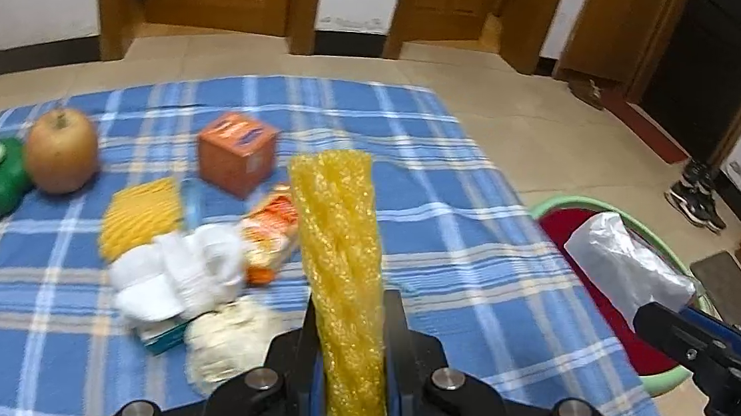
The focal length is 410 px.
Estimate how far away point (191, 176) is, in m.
0.319
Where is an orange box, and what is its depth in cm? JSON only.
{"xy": [238, 147], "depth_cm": 28.9}
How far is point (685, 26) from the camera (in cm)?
199.0
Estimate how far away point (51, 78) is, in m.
1.359
